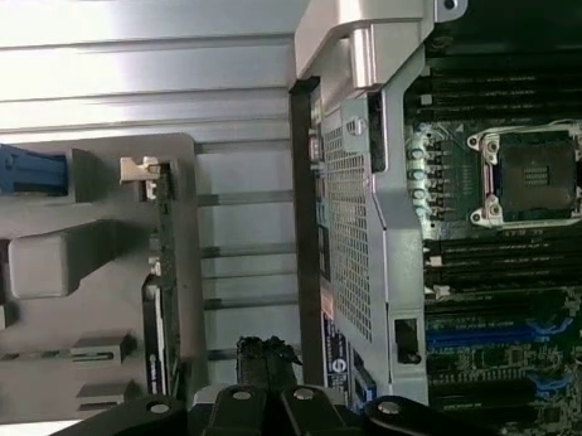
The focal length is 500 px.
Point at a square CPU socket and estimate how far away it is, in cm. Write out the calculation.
Position in the image: (537, 180)
Edges: (536, 134), (536, 218)
Size in pixels = 218 − 134 = 84 px
Actual size ≈ 6.3 cm
Depth = focal length × actual size / size in pixels = 500 × 6.3 / 84 = 37.5 cm
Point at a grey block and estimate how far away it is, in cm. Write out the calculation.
Position in the image: (49, 262)
Edges: (56, 231), (70, 293)
Size in pixels = √((70 − 56)² + (293 − 231)²) = 64 px
Actual size ≈ 3.0 cm
Depth = focal length × actual size / size in pixels = 500 × 3.0 / 64 = 23.4 cm
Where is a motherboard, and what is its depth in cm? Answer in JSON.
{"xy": [525, 145], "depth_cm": 36.4}
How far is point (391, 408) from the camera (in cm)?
10.2
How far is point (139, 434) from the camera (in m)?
0.09
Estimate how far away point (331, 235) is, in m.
0.32
